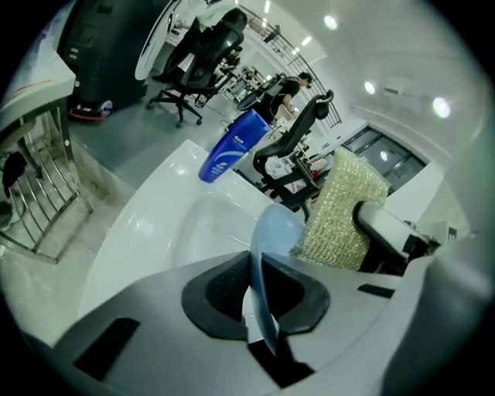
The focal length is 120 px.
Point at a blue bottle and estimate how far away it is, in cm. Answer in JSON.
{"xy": [230, 148], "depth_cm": 19.7}
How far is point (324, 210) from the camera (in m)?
0.104
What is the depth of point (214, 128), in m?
1.480
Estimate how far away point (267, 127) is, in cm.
18.5
